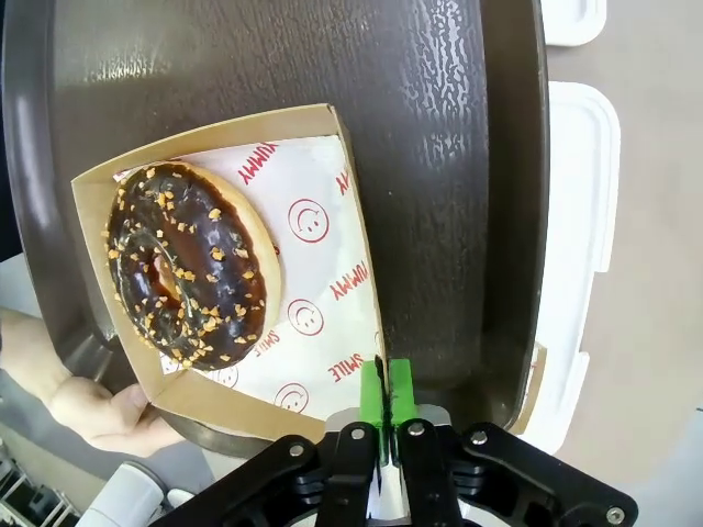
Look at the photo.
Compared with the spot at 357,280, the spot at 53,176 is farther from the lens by 4.4 centimeters.
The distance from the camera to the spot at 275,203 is 14.4 centimeters.
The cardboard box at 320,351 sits 16.2 centimeters from the camera.
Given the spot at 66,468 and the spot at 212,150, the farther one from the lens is the spot at 66,468.
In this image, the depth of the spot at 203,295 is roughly 14.1 centimeters.
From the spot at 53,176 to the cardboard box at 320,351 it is 19.4 centimeters.
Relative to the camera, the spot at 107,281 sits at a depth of 17.0 centimeters.
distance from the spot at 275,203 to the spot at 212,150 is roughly 3.3 centimeters
